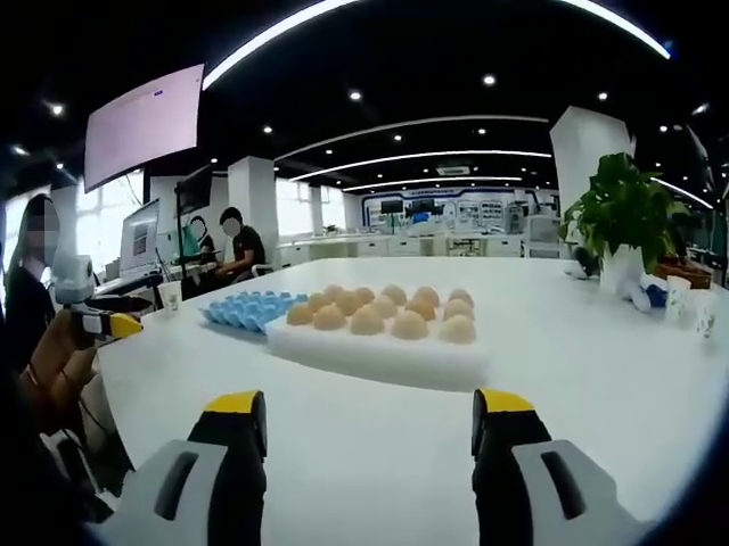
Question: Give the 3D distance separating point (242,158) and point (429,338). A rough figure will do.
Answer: I get 5.0m.

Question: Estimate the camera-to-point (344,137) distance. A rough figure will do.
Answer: Somewhere near 3.8m.

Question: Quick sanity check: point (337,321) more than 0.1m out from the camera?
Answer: Yes.

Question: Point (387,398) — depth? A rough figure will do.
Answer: 0.2m from the camera.

